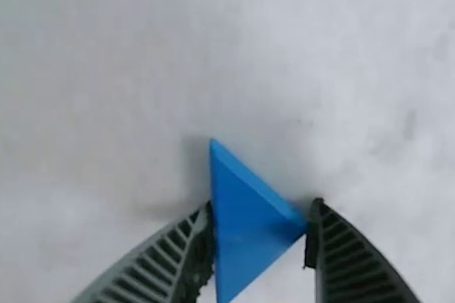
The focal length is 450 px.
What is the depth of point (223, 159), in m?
0.108
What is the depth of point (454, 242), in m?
0.122
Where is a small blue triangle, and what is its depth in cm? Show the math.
Pixel: (257, 225)
Opposite edges: (214, 224), (305, 219)
Size in the image = √((305 - 214)² + (224 - 219)²) = 91 px
True size ≈ 2.3 cm
Distance = focal length · true size / size in the image = 450 · 2.3 / 91 = 11.4 cm
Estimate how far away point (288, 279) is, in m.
0.125
